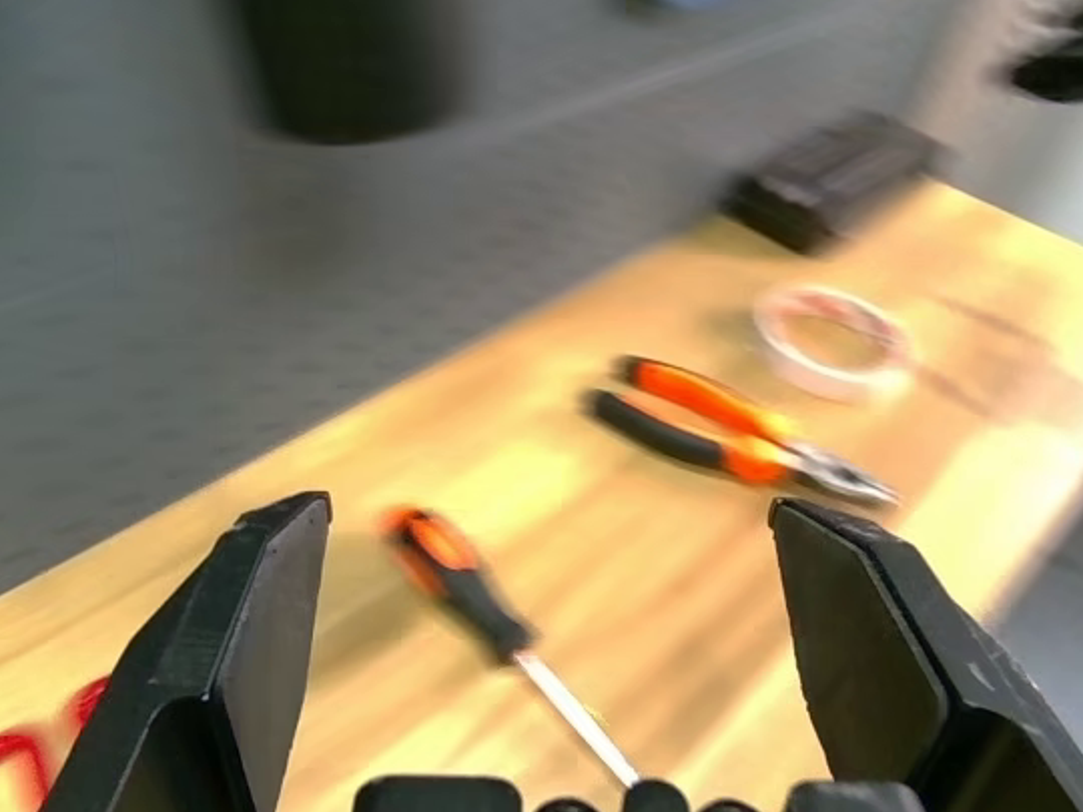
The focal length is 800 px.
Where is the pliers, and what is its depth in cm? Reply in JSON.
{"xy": [767, 458], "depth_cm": 39.2}
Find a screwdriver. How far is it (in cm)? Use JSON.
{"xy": [438, 558], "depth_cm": 33.4}
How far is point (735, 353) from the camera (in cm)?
47.5
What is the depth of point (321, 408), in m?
0.40
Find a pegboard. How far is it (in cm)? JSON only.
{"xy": [151, 287], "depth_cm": 29.6}
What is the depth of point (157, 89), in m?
0.26
